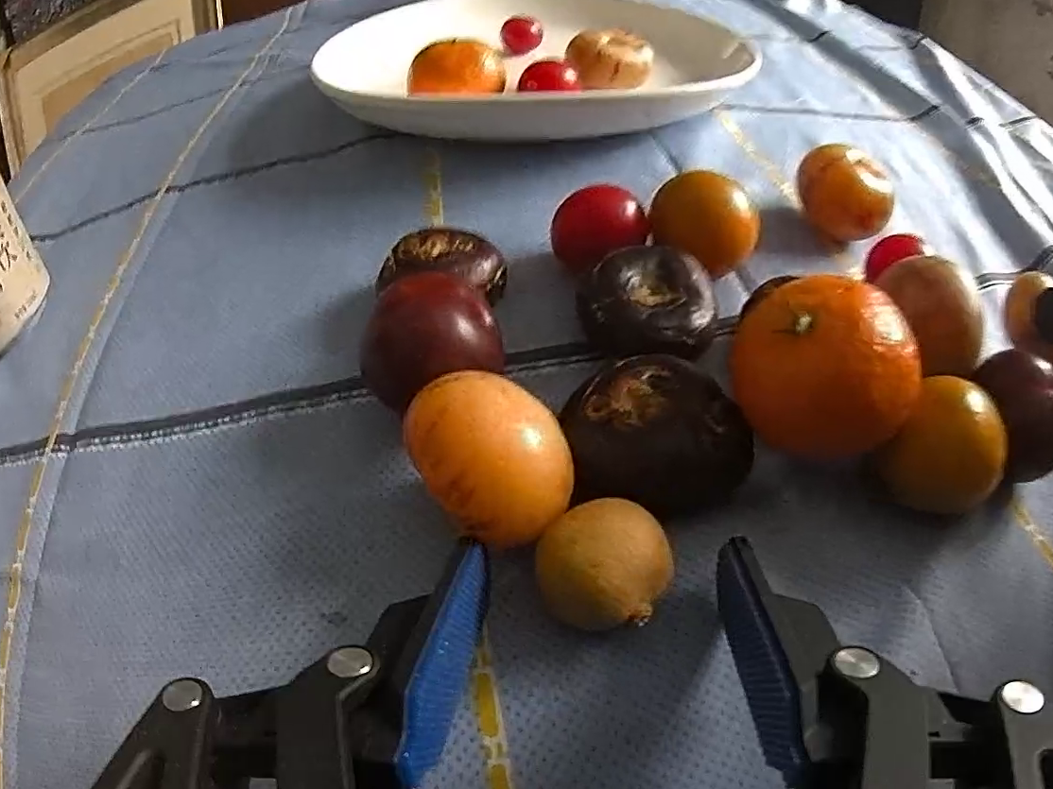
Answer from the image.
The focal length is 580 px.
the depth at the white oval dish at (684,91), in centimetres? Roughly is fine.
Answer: 22cm.
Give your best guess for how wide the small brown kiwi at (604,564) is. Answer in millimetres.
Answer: 28mm.
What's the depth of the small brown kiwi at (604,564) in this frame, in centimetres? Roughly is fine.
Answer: 11cm.
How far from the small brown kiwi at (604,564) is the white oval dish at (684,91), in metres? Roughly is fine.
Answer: 0.20m.
